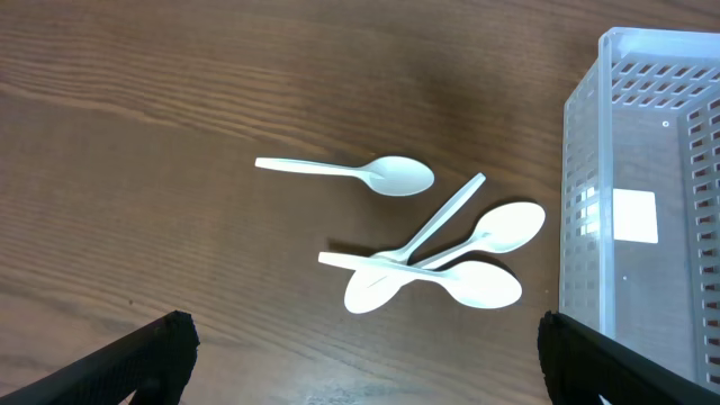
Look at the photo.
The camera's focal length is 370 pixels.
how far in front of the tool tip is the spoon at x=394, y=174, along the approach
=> 23.8 centimeters.
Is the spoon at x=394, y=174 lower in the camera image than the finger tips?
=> No.
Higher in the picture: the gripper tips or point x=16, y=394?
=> The gripper tips.
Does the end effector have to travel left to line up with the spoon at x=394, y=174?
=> No.
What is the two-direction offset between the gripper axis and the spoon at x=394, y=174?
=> 2.9 centimeters to the right / 5.1 centimeters down.
